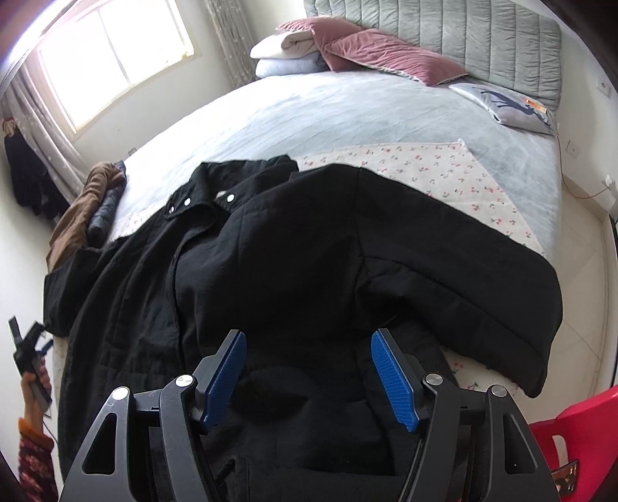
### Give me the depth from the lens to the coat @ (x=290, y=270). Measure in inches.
9.3

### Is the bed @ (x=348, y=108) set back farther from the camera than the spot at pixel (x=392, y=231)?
Yes.

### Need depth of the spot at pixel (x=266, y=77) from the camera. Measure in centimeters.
125.2

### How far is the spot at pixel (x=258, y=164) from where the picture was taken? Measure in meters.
0.397

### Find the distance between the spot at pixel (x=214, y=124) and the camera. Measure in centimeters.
76.5

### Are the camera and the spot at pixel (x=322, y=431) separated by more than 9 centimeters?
Yes.

